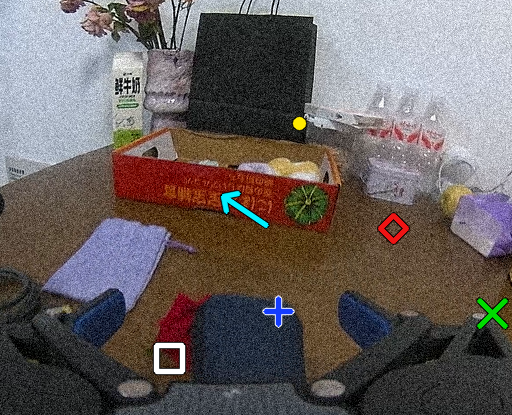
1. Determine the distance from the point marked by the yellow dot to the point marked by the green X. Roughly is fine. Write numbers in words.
four hundred seventy-five millimetres
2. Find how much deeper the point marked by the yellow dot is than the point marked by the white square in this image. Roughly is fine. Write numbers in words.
four hundred two millimetres
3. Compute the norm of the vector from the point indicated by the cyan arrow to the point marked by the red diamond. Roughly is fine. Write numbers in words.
two hundred sixty-seven millimetres
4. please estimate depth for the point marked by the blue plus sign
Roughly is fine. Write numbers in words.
two hundred nine millimetres
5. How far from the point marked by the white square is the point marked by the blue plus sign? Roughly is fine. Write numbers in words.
ninety-two millimetres
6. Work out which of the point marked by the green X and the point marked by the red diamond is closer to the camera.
the point marked by the green X
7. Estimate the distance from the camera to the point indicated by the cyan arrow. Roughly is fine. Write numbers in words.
four hundred forty-three millimetres
